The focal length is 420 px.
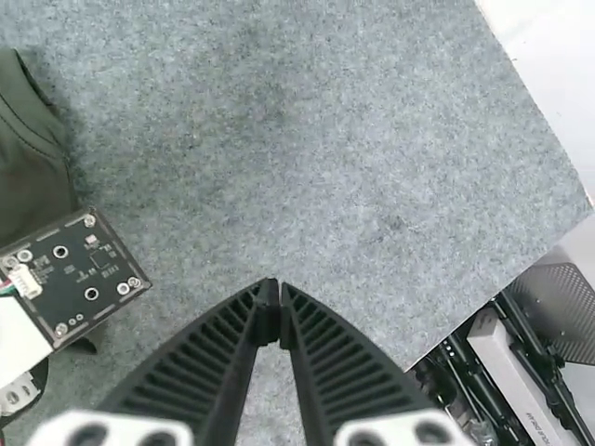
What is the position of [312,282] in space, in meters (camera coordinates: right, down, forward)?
(0.005, 0.045, 0.326)

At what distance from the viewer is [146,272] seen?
11.40 inches

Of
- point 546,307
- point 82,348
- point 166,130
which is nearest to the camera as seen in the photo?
point 82,348

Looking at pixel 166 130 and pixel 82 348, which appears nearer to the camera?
pixel 82 348

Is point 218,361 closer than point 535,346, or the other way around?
point 218,361

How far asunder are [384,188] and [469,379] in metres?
1.044

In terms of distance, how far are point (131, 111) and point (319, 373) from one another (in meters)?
0.269

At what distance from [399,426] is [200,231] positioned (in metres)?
0.251

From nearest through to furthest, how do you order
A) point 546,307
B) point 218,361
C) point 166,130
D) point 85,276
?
point 218,361
point 85,276
point 166,130
point 546,307

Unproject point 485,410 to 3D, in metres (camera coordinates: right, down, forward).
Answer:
(0.517, 0.539, 1.214)

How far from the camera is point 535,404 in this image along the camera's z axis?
1.125 meters

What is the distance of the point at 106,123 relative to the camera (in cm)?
29.5

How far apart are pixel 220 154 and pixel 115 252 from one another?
0.164 metres

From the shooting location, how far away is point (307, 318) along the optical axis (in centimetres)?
11.8

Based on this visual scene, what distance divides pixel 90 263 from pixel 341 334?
0.105 metres

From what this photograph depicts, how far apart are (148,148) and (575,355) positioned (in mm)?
1153

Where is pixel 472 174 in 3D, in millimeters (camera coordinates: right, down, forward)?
(151, -45, 381)

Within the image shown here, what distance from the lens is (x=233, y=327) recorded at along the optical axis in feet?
0.370

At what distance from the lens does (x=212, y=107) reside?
1.044 feet

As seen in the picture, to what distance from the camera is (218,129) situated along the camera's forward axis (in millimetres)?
318

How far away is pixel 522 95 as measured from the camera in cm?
40.7

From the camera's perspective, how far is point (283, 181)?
1.074 ft

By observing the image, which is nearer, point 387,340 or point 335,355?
point 335,355
